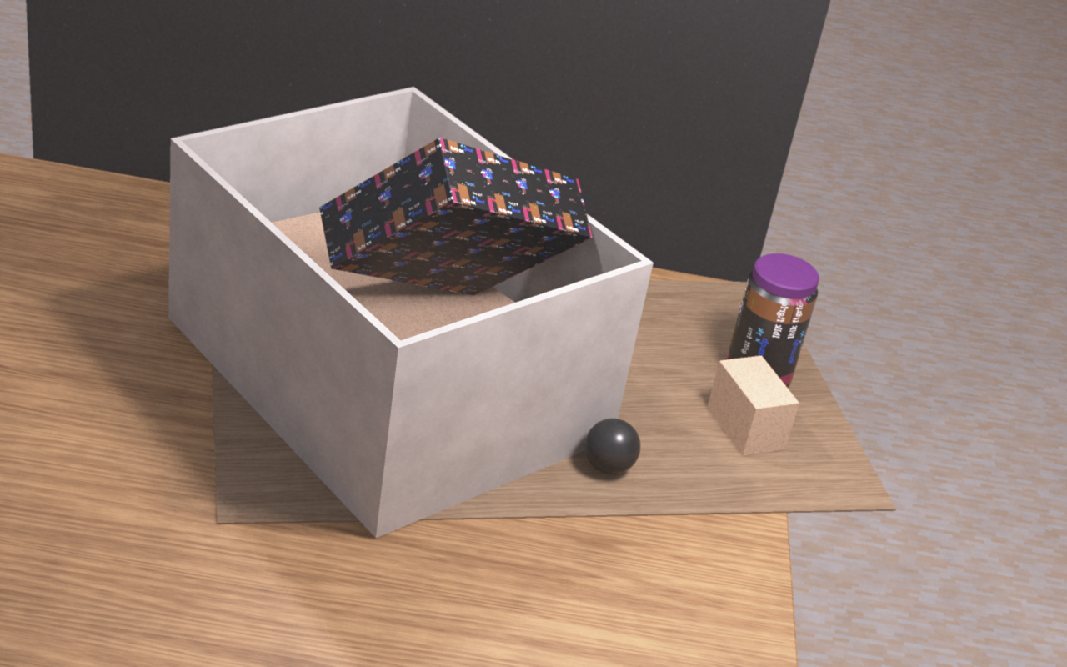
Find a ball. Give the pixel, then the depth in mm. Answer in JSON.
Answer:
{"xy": [612, 446], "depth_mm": 1509}

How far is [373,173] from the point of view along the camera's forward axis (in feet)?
5.65

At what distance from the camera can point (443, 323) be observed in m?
1.52

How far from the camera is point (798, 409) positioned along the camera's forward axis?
5.527 feet

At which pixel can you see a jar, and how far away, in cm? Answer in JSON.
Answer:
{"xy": [775, 313], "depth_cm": 163.1}

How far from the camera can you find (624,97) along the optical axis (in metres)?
2.00

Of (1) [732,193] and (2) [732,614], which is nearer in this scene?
(2) [732,614]

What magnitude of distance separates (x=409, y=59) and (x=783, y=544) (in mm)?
857

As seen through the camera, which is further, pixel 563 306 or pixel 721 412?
pixel 721 412

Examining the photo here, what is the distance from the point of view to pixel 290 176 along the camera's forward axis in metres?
1.65

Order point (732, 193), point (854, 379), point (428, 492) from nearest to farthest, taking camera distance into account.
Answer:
point (428, 492), point (732, 193), point (854, 379)

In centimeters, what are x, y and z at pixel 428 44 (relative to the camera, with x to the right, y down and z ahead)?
(-13.7, -37.6, 197.9)

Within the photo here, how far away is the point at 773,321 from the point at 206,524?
636 mm

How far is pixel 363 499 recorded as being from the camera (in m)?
1.42

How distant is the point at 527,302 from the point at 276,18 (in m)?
0.78

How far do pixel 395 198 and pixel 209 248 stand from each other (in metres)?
0.25

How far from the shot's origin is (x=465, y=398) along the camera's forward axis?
1.39 meters

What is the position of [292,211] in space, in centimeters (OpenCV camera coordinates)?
(-26.6, -13.4, 167.4)

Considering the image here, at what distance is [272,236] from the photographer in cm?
141.6
